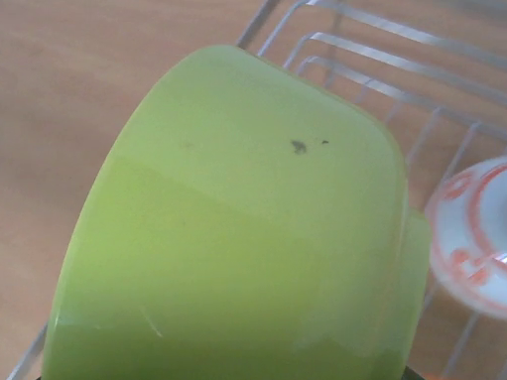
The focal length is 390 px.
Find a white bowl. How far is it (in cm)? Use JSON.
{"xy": [485, 214], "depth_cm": 24.3}
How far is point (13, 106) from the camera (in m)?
0.44
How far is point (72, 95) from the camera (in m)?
0.42
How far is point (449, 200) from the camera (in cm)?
27.4
